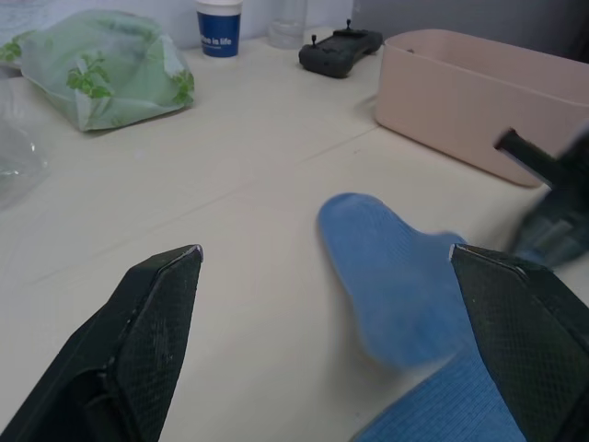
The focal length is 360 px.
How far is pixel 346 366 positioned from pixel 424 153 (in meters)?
0.30

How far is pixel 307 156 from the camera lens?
0.40 meters

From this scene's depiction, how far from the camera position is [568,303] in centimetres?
6.5

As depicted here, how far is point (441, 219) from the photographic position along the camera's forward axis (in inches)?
13.06

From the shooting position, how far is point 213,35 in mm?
591

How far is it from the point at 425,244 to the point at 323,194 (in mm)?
102

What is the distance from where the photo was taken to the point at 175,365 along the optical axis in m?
0.08

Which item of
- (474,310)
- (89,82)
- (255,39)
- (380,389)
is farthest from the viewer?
(255,39)

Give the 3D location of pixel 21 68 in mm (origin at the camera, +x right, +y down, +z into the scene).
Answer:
(-336, -187, 445)

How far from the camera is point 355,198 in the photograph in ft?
1.10

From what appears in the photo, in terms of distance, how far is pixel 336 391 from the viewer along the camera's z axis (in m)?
0.20

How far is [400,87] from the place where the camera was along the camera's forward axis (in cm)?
42.9

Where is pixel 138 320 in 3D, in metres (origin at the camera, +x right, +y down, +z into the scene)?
(-0.027, 0.017, 0.063)

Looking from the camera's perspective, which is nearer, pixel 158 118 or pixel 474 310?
pixel 474 310

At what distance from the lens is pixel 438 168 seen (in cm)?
40.6

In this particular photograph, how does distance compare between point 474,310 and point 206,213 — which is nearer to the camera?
point 474,310

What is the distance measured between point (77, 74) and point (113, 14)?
0.406 ft

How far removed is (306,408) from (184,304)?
14.1 cm

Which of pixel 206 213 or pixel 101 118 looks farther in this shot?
pixel 101 118

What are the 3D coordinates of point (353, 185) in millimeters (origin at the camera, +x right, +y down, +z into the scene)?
(59, -34, 362)

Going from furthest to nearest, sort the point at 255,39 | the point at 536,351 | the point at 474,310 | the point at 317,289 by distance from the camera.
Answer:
the point at 255,39 → the point at 317,289 → the point at 474,310 → the point at 536,351

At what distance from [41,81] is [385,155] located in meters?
0.40

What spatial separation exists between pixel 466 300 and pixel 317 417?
0.432ft
